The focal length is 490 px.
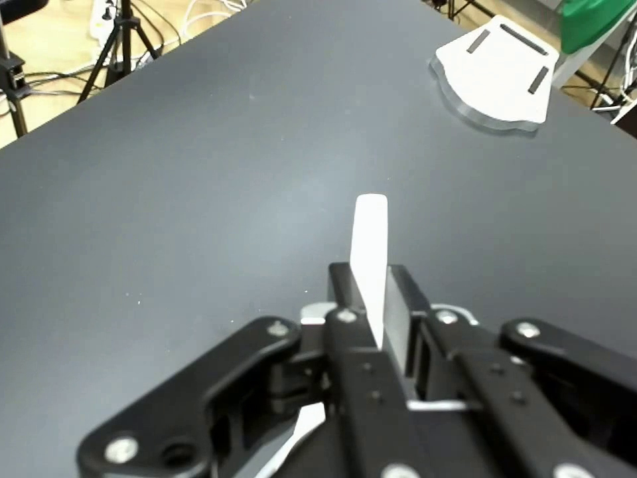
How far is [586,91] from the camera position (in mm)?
2625

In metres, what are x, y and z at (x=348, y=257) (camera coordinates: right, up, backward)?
(0.031, -0.020, -0.515)

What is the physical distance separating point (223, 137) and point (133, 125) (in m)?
0.098

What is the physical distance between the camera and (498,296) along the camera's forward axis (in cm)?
55.4

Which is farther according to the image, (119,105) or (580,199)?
(580,199)

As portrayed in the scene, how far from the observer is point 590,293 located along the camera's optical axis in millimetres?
603

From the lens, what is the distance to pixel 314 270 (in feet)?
1.618

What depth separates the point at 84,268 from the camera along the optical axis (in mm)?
417

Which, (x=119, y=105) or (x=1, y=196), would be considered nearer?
(x=1, y=196)

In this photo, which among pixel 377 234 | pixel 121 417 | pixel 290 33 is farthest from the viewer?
pixel 290 33

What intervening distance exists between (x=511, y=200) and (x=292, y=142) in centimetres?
29.3

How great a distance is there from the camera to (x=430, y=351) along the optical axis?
123 mm

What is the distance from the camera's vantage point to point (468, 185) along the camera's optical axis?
2.088 feet

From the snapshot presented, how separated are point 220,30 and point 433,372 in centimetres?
62.6

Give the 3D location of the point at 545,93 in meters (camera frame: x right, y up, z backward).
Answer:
(0.352, 0.226, -0.787)

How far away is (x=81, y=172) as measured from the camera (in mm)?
465

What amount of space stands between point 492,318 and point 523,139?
31.7 centimetres

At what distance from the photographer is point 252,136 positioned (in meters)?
0.562

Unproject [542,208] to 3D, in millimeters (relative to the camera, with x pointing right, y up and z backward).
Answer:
(290, 39, -657)

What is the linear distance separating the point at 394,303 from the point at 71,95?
5.239ft

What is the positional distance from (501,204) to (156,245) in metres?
0.430

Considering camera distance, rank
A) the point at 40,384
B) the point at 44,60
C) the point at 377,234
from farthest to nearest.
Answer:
the point at 44,60 > the point at 40,384 > the point at 377,234
